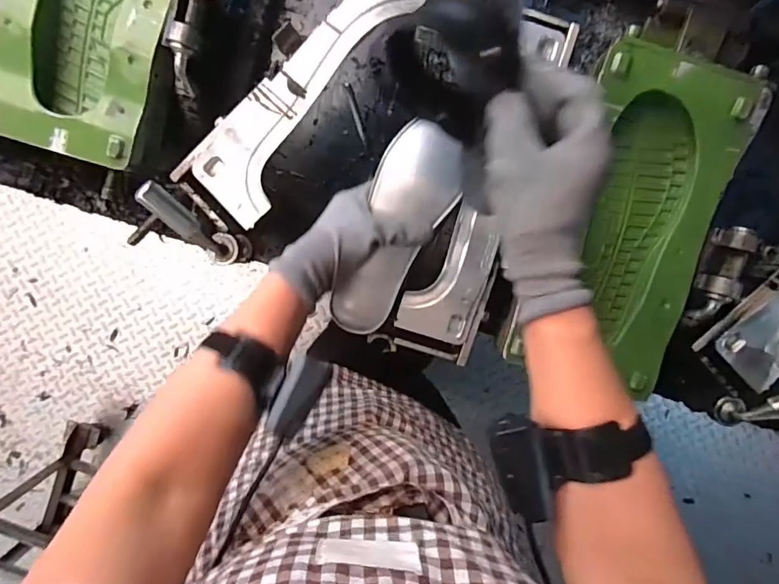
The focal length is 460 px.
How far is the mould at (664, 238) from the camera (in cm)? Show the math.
Endpoints: (764, 81), (636, 398)
Real span: about 37.6 cm
Apparent span = sqrt((764 - 636)^2 + (398 - 81)^2) = 342 px
Depth = focal length * real span / apparent span = 460 * 37.6 / 342 = 50.6 cm
